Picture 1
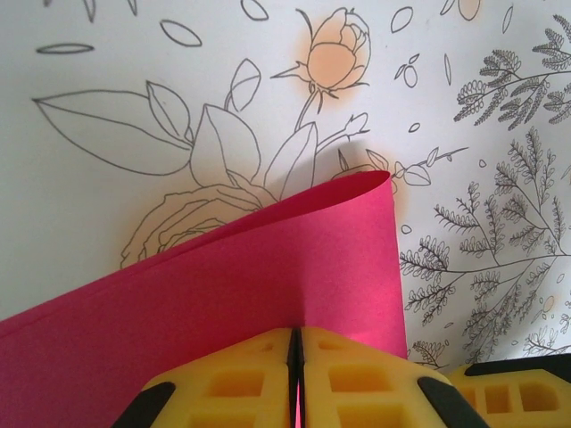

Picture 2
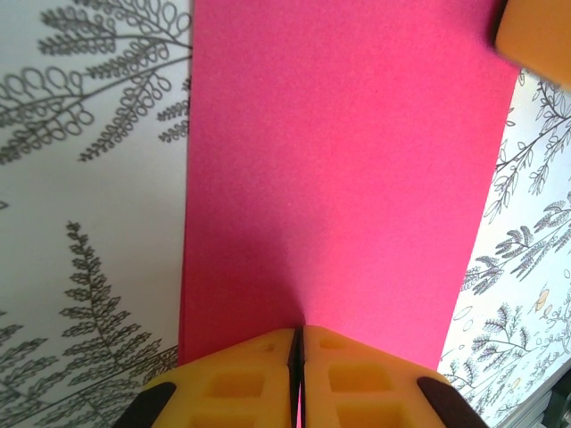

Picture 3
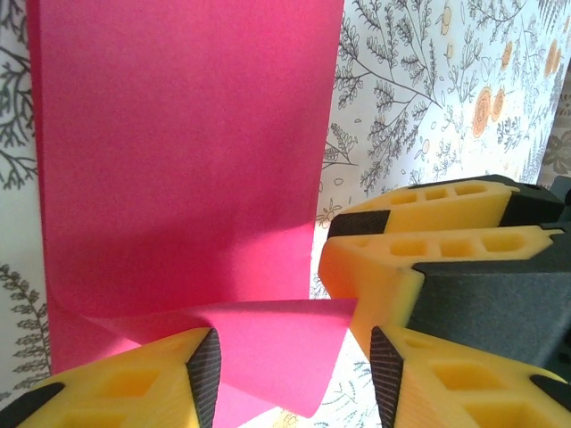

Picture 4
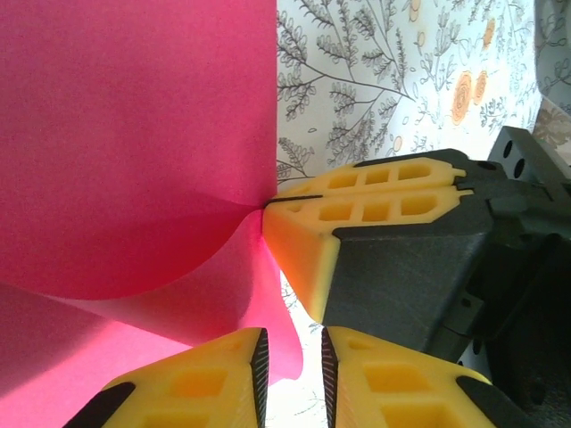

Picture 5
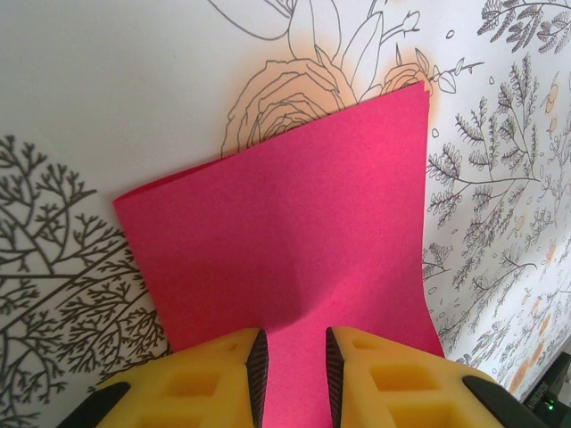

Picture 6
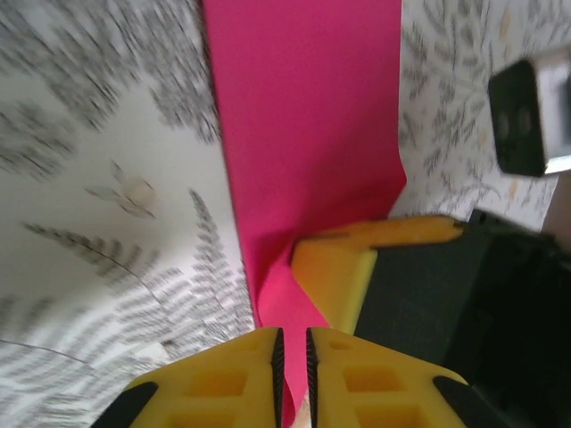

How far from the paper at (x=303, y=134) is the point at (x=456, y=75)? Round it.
11 cm.
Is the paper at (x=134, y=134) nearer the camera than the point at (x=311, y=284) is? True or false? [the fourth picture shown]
True.
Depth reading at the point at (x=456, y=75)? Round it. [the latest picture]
19 cm.
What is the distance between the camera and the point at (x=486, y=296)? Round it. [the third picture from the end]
10 cm.
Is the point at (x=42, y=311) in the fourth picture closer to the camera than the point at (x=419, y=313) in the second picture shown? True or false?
True.
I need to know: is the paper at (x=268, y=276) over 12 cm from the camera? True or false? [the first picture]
False.
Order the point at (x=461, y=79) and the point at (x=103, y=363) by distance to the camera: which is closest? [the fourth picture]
The point at (x=103, y=363).
